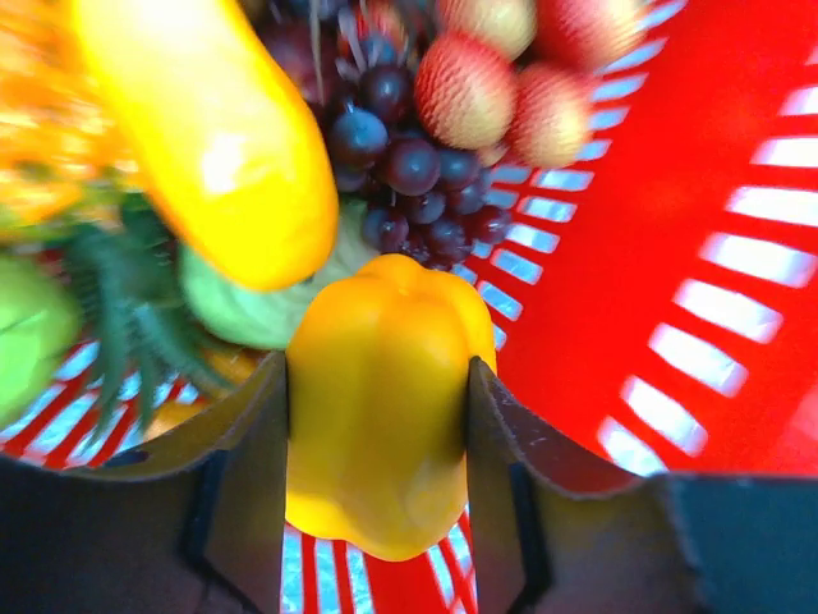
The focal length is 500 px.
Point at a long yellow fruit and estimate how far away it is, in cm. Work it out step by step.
Pixel: (223, 133)
Endpoints: (140, 162), (293, 85)
Span in pixels = sqrt((293 - 140)**2 + (162 - 85)**2) = 171 px
True span ~ 5.2 cm
Distance from the camera = focal length * true span / span in pixels = 500 * 5.2 / 171 = 15.2 cm
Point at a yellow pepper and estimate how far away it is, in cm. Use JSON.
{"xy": [385, 344], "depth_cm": 12.8}
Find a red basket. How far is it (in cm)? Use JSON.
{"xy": [648, 288], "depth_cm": 16.4}
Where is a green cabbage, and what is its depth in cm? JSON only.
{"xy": [260, 320], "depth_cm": 21.8}
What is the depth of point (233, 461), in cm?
8.5
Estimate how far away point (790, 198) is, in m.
0.134
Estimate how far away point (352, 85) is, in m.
0.185
